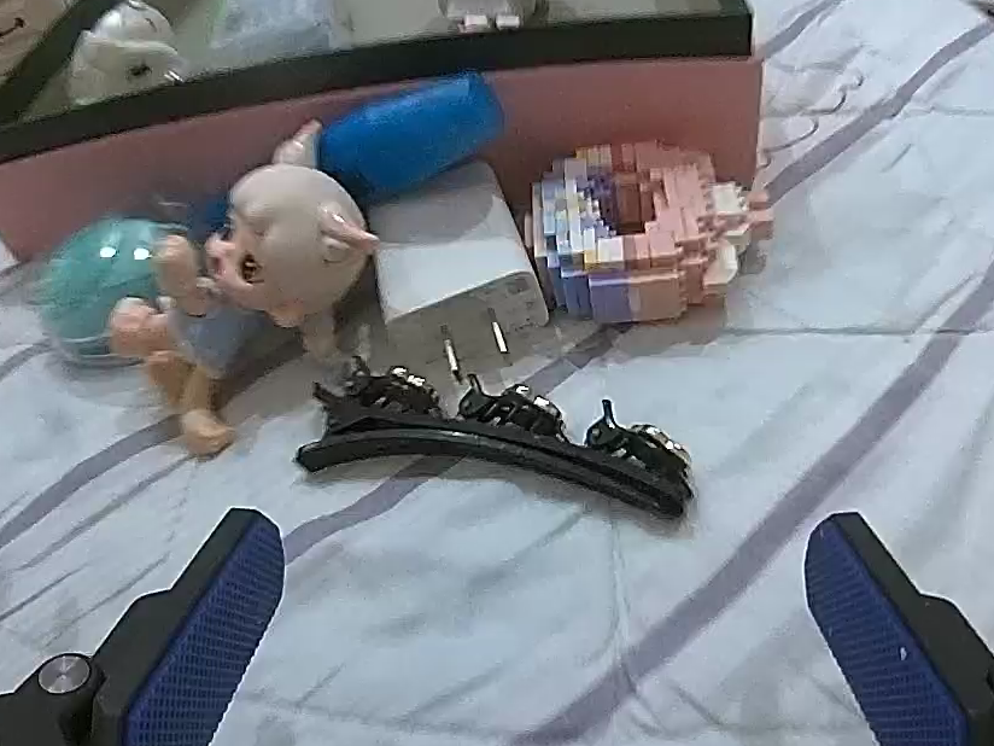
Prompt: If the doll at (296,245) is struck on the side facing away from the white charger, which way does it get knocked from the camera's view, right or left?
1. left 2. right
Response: 2. right

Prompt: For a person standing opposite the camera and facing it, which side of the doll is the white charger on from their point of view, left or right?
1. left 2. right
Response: 1. left

